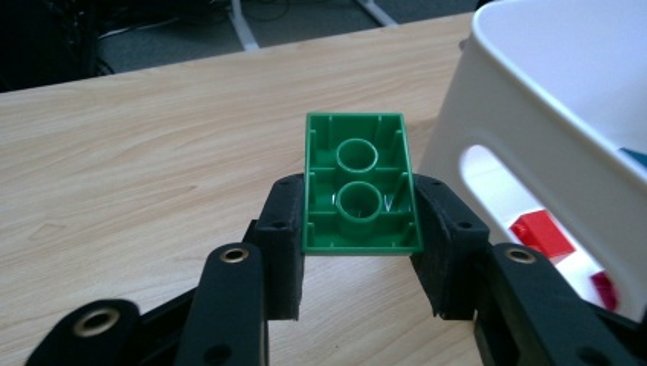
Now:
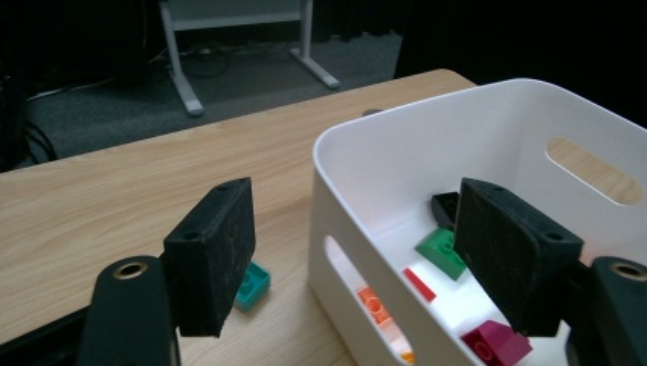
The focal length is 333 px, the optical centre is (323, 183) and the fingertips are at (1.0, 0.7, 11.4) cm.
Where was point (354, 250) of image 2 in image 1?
[524, 152]
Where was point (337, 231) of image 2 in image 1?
[496, 132]
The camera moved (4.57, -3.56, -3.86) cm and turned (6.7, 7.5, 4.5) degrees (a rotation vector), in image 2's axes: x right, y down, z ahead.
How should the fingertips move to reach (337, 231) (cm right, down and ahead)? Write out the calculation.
In image 1: (496, 132)
Lens distortion: small
With the camera's turn undone = (496, 132) rotated by (-6.7, -7.5, -4.5) degrees = (439, 162)
Disparity in x = 439 - 337 = 102 px
Pixels from centre = 439 - 323 = 116 px
Depth = (focal length · move right - pixels from centre · move ahead) / disparity = (333 · 4.57 - 116 · (-3.86)) / 102 = (1521.81 - (-447.76)) / 102 = 1969.57 / 102 = 19.3 cm
Right of the camera = (x - centre x) · depth / focal length = (337 - 323) · 19.3 / 333 = 0.8 cm
Down from the camera = (y - centre y) · depth / focal length = (231 - 183) · 19.3 / 333 = 2.8 cm
From the fingertips = (right, down, depth) - fingertips = (0.8, 2.8, 19.3) - (1.0, 0.7, 11.4) = (-0.2, 2.1, 7.9) cm
Between the fingers? no
